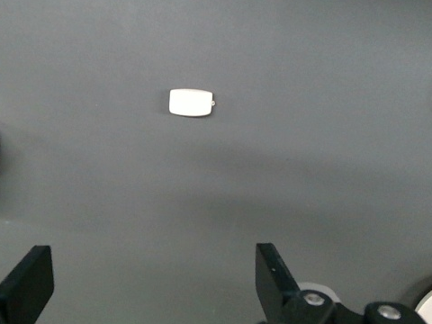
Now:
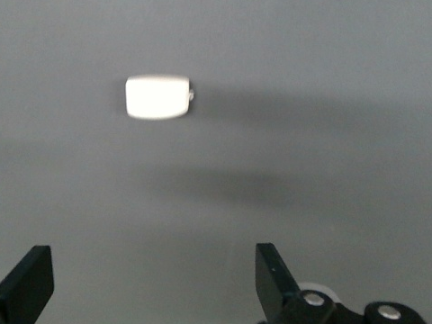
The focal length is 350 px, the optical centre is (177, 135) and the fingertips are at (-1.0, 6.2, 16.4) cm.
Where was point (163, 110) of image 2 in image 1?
[194, 111]
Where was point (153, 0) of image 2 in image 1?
[192, 39]
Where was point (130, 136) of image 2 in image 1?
[169, 129]
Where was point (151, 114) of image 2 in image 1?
[186, 113]
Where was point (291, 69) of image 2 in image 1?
[282, 90]
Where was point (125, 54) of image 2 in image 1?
[170, 73]
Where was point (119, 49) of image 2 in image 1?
[166, 70]
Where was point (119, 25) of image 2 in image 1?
[168, 54]
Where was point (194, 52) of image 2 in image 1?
[217, 75]
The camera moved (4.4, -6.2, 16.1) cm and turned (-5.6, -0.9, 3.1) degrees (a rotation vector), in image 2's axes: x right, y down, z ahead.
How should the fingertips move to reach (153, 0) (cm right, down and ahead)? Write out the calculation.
Match in image 1: (192, 39)
Lens distortion: small
With the camera's turn undone = (192, 39) rotated by (5.6, 0.9, -3.1) degrees = (192, 0)
Disparity in x = 192 − 153 = 39 px
Pixels from centre = 192 − 177 = 15 px
Depth = (focal length × move right − pixels from centre × move ahead) ÷ disparity = (350 × 4.4 − 15 × 16.1) ÷ 39 = (1540 − 241.5) ÷ 39 = 1298.5 ÷ 39 = 33.3 cm
Right of the camera = (x − centre x) × depth ÷ focal length = (153 − 177) × 33.3 ÷ 350 = -2.3 cm
Down from the camera = (y − centre y) × depth ÷ focal length = (0 − 135) × 33.3 ÷ 350 = -12.8 cm
From the fingertips = (right, down, depth) − fingertips = (-2.3, -12.8, 33.3) − (-1.0, 6.2, 16.4) = (-1.3, -19.0, 16.9) cm
Would the fingertips close on that exact spot? no
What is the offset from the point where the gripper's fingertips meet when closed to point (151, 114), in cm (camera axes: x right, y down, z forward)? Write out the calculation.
Match in image 1: (186, 113)
Lens distortion: small
With the camera's turn undone = (186, 113) rotated by (5.6, 0.9, -3.1) degrees = (189, 78)
Disparity in x = 189 − 151 = 38 px
Pixels from centre = 189 − 177 = 12 px
Depth = (focal length × move right − pixels from centre × move ahead) ÷ disparity = (350 × 4.4 − 12 × 16.1) ÷ 38 = (1540 − 193.2) ÷ 38 = 1346.8 ÷ 38 = 35.4 cm
Right of the camera = (x − centre x) × depth ÷ focal length = (151 − 177) × 35.4 ÷ 350 = -2.6 cm
Down from the camera = (y − centre y) × depth ÷ focal length = (114 − 135) × 35.4 ÷ 350 = -2.1 cm
From the fingertips = (right, down, depth) − fingertips = (-2.6, -2.1, 35.4) − (-1.0, 6.2, 16.4) = (-1.6, -8.3, 19.0) cm
Would the fingertips close on that exact spot? no
